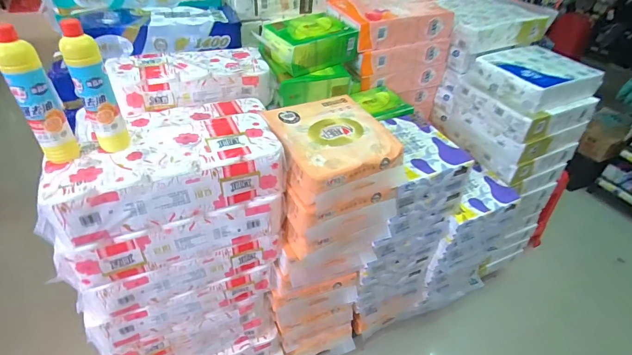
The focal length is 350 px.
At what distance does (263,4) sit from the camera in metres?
1.214

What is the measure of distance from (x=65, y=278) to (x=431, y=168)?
0.872 meters

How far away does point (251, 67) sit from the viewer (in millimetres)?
1011

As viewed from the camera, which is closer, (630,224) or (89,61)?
(89,61)

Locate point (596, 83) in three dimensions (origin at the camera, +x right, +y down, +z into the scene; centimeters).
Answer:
(88.3, -29.7, 111.7)

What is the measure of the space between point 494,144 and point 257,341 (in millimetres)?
1035

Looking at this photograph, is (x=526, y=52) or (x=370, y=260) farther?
(x=526, y=52)

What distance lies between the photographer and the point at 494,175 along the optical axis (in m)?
1.246

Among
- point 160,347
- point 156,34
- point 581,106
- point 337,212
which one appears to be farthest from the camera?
point 581,106

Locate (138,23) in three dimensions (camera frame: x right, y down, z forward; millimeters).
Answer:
(-518, -449, 1036)

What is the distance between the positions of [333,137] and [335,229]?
228 millimetres

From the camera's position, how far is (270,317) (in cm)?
111.7

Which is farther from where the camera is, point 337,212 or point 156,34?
point 156,34

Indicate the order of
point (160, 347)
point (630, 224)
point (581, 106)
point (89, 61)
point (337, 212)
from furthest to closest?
point (630, 224)
point (581, 106)
point (160, 347)
point (337, 212)
point (89, 61)

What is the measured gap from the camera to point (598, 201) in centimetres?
233.1

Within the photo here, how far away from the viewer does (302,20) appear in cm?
110.3

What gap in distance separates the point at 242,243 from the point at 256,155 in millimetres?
247

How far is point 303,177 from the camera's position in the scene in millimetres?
751

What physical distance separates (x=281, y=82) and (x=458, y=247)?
0.768 m

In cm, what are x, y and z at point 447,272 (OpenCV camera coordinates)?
(46.0, 33.3, 124.0)

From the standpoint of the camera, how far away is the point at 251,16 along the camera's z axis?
4.018 ft

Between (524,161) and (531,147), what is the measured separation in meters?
0.062

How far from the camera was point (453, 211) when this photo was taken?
1093 millimetres
